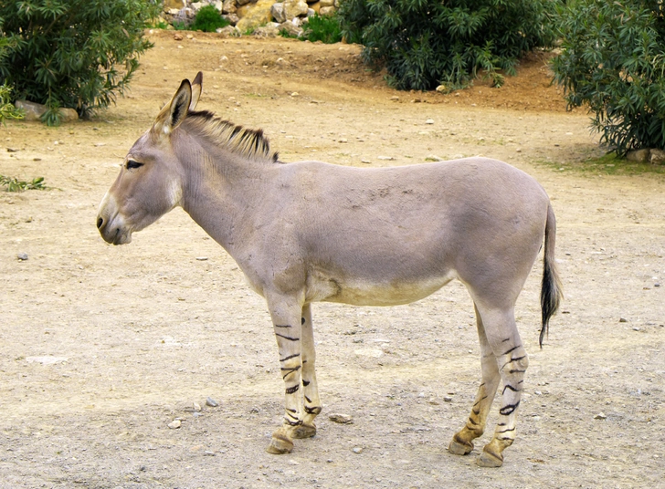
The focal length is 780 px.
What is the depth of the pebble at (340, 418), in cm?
513.3
